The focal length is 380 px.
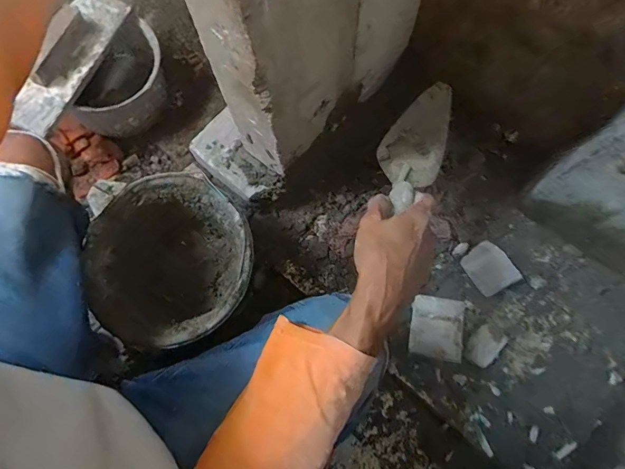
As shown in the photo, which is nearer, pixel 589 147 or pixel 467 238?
pixel 589 147

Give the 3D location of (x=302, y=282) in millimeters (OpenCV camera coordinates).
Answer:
(-20, 95, 743)

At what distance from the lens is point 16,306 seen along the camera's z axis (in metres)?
0.457

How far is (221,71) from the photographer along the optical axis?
47.7 centimetres

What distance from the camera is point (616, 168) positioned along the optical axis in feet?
1.799

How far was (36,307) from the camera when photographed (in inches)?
18.40

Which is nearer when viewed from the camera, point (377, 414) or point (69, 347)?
point (69, 347)

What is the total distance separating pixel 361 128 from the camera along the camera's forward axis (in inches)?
30.21

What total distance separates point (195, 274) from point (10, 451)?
1.515 feet

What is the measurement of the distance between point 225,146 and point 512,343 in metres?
0.655

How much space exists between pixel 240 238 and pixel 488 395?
1.774ft

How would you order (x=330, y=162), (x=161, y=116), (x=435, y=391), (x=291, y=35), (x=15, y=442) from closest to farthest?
(x=15, y=442) < (x=291, y=35) < (x=435, y=391) < (x=330, y=162) < (x=161, y=116)

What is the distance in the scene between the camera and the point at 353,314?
35.7cm

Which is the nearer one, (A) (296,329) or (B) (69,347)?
(A) (296,329)

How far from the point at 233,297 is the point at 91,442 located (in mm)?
280

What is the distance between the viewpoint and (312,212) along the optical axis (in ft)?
2.548

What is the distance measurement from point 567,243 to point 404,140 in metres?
0.456

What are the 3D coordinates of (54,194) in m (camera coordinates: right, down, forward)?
(-0.345, -0.054, 0.505)

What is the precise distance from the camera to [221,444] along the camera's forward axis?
13.31 inches

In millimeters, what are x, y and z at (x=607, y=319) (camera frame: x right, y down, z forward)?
(541, 156, 693)

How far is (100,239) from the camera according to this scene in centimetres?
62.9

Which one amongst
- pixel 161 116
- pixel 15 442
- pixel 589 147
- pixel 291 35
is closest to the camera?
pixel 15 442

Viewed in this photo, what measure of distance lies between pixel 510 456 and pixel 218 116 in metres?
0.844
